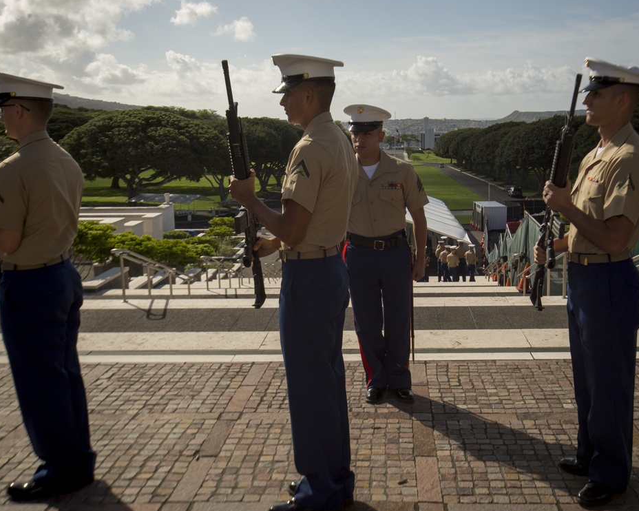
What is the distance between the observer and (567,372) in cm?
573

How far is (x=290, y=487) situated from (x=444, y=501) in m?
0.82

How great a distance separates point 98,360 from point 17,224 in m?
2.93

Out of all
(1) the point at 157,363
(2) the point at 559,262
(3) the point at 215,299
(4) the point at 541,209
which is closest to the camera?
(1) the point at 157,363

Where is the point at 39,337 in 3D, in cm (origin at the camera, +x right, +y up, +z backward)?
(-149, -43, -383)

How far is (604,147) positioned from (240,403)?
9.91 feet

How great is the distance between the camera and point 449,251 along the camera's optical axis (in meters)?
20.4

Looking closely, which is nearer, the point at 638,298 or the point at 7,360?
the point at 638,298

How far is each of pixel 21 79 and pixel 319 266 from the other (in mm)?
1830

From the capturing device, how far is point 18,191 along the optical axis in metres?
3.66

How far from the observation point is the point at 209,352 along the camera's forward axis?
659cm

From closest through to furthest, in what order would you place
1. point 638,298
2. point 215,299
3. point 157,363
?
1. point 638,298
2. point 157,363
3. point 215,299

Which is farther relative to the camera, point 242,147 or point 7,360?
point 7,360

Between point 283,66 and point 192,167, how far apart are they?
51555mm

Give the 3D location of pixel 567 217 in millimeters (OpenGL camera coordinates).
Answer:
(1310, 199, -3815)

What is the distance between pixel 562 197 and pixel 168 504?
2615 mm

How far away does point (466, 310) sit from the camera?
820 cm

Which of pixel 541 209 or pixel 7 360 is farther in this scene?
pixel 541 209

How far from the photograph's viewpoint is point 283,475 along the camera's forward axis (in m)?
4.13

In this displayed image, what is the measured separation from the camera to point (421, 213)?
548 centimetres

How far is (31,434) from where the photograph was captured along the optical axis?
3.95 m

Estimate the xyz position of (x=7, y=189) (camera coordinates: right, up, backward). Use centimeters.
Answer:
(-159, 34, -365)

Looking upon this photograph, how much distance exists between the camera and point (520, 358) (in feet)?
20.2
